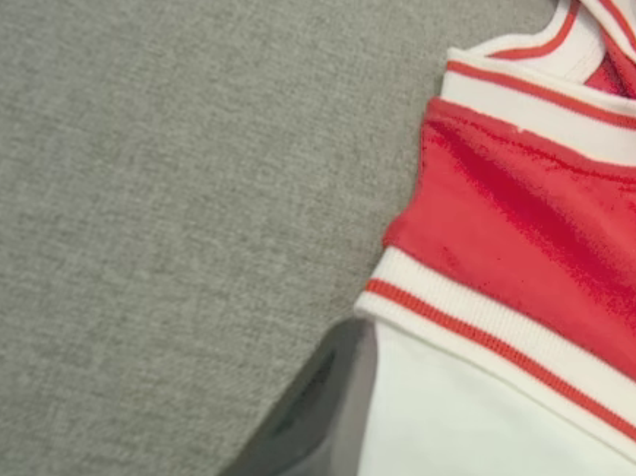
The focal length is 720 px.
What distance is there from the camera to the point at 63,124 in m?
0.158

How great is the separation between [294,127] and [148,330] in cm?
6.1

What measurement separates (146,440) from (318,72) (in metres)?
0.101

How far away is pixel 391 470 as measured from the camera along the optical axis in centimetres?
12.8

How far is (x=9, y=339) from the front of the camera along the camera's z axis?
130mm

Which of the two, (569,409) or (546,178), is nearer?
(569,409)

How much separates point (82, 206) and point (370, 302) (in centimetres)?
5.6

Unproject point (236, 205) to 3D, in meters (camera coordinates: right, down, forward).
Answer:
(-0.016, -0.006, 0.155)

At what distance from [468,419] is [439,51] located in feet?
0.374

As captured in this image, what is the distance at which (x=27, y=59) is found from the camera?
0.546ft

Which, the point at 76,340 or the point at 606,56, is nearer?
the point at 76,340

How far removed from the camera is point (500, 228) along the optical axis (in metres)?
0.161

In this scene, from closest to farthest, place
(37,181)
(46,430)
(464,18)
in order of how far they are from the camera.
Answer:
(46,430) → (37,181) → (464,18)

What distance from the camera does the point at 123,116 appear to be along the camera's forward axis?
0.533 ft

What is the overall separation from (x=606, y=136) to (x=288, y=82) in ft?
0.263

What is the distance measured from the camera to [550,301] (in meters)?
0.150

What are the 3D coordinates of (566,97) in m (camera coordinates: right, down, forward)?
(0.062, -0.036, 0.175)

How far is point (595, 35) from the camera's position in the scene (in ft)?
0.778

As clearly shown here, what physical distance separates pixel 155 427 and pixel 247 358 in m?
0.020

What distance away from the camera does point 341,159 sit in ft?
0.557

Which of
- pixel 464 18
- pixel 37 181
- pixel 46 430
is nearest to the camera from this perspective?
pixel 46 430

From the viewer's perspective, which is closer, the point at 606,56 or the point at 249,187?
the point at 249,187

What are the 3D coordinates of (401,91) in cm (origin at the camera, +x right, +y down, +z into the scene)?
(2.2, -3.8, 19.0)
